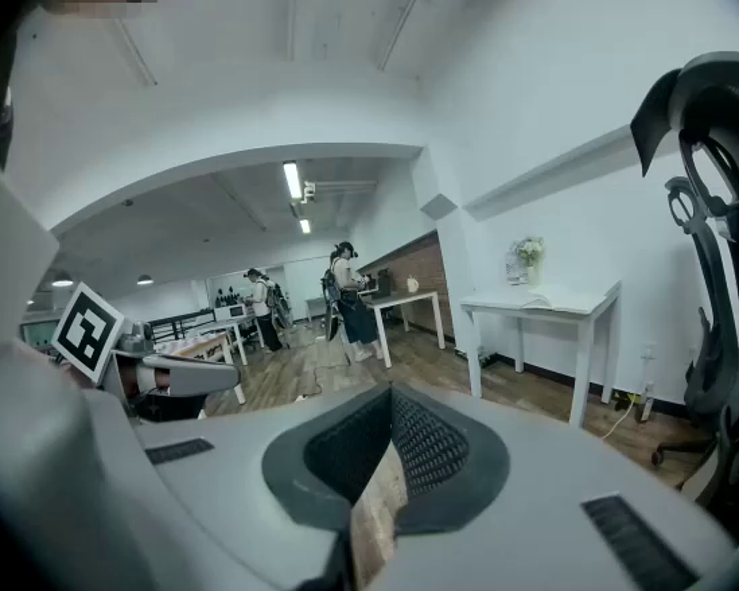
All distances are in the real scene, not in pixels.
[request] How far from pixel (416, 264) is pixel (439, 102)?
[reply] 210.2 centimetres
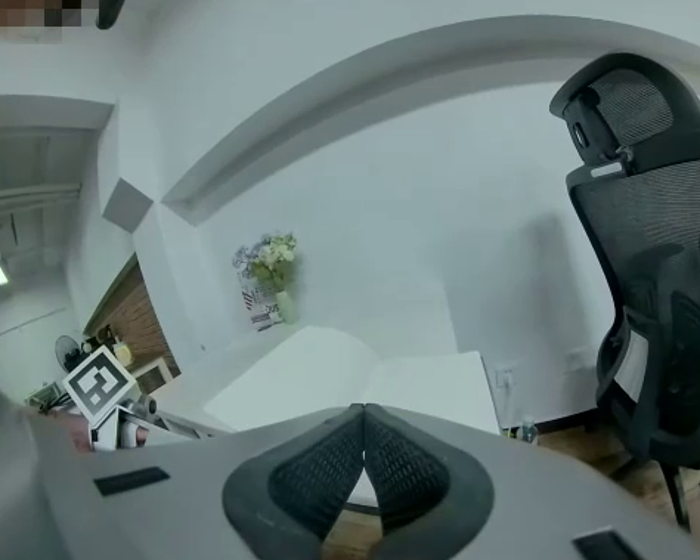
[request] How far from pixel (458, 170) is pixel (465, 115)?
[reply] 18.5 centimetres
